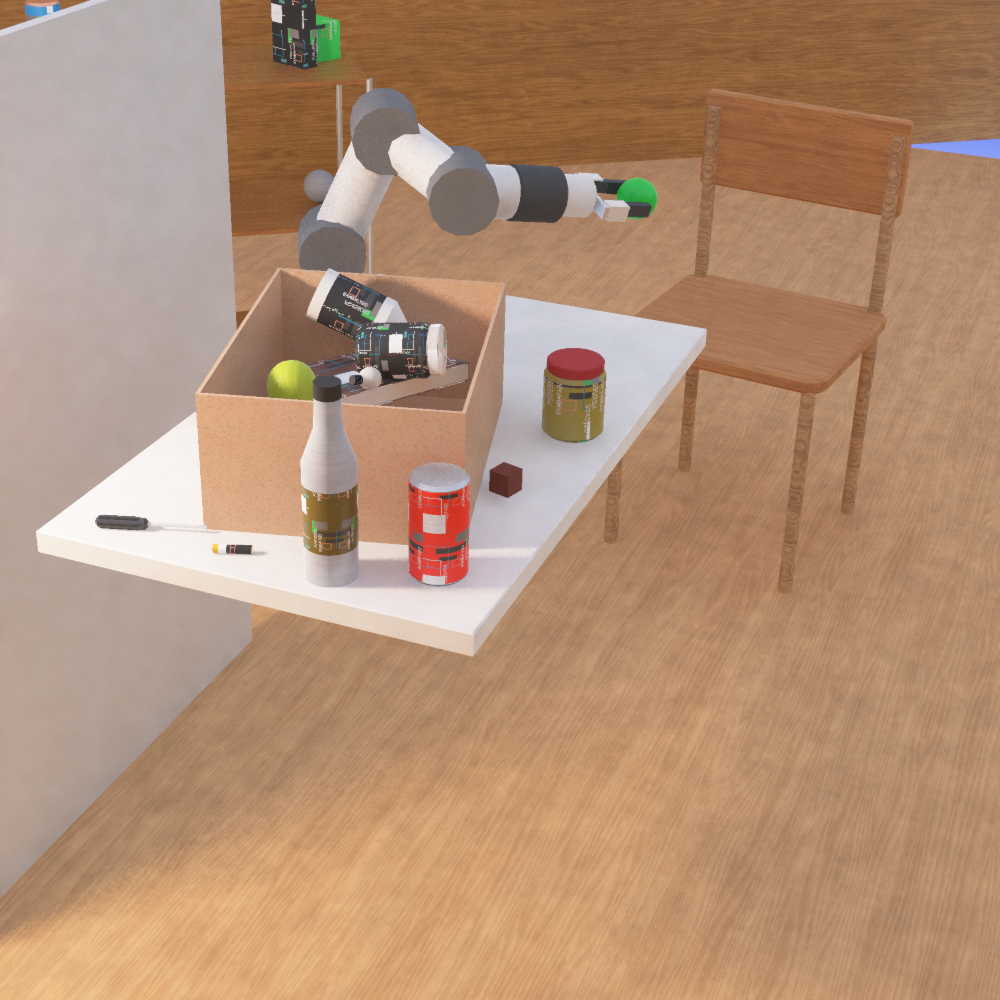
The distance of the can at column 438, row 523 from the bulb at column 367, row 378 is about 0.9 ft.
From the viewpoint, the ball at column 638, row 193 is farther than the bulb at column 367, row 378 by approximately 1.0 ft.
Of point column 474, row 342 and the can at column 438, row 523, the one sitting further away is point column 474, row 342.
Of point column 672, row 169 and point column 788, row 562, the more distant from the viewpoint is point column 672, row 169.
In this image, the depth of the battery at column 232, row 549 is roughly 6.2 ft.
